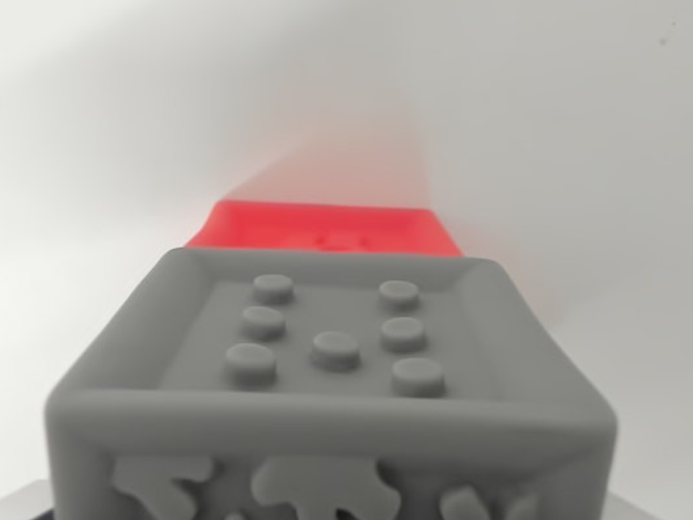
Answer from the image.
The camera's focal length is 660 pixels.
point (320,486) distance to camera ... 71 millimeters.
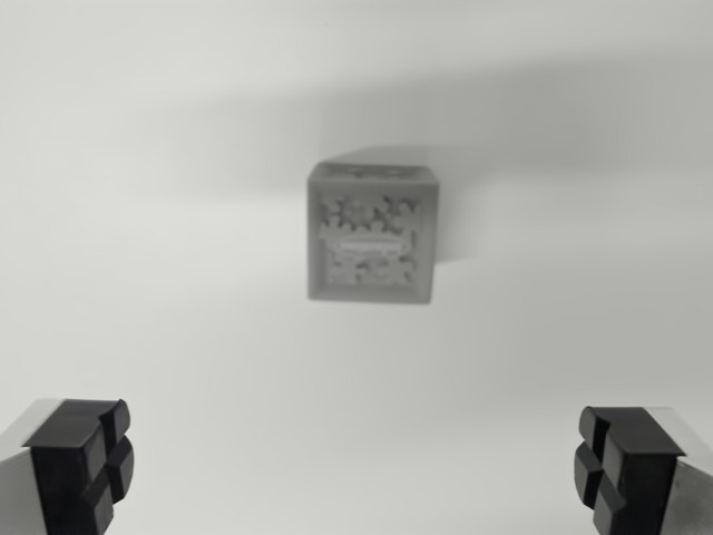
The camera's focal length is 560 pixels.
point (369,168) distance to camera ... 281 millimeters.
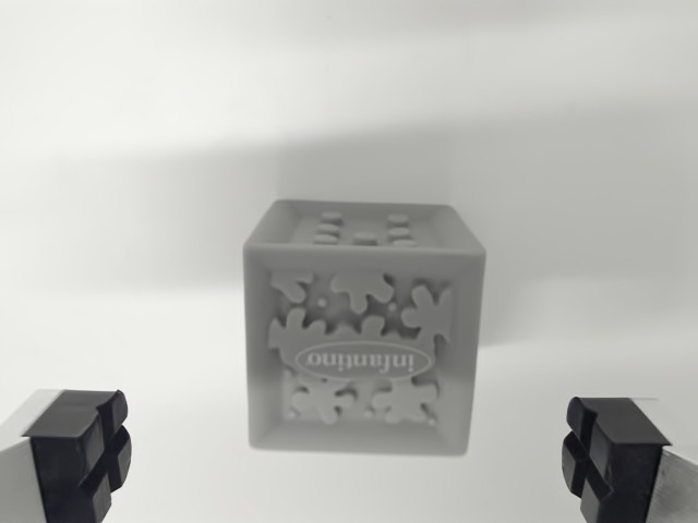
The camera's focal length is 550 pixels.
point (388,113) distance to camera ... 165 millimeters.
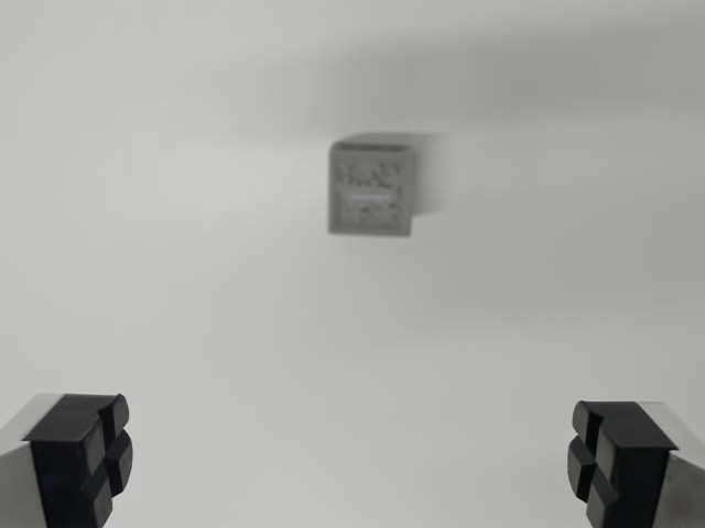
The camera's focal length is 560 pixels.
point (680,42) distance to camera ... 373 millimeters.
